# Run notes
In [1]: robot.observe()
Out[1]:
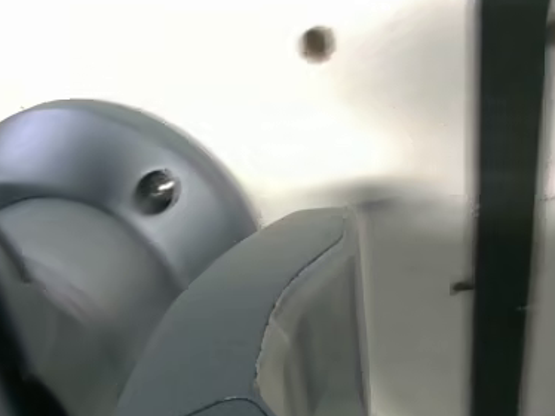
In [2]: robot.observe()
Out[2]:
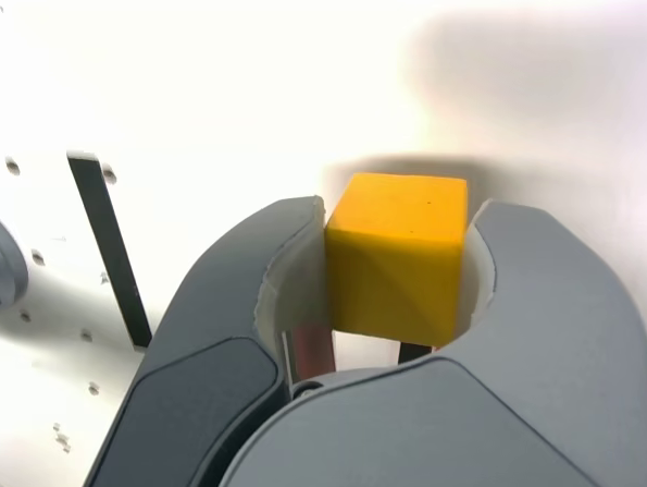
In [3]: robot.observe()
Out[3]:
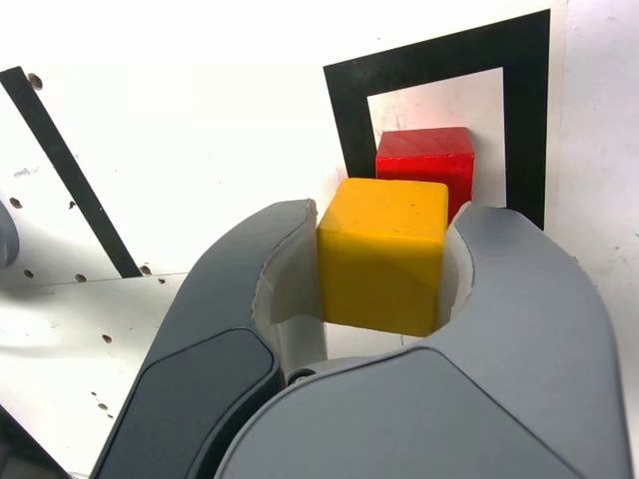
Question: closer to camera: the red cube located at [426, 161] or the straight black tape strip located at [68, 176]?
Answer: The red cube

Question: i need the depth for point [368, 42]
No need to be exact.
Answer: 177mm

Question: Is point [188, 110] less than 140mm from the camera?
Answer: Nope

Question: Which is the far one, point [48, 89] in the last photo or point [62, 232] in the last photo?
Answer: Point [62, 232] in the last photo

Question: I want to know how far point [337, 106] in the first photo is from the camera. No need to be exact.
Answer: 164mm

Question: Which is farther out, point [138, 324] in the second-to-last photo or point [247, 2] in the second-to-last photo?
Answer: Point [138, 324] in the second-to-last photo

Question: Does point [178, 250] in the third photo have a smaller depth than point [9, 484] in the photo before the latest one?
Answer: Yep

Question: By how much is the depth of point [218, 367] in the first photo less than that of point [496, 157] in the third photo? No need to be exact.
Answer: 113mm

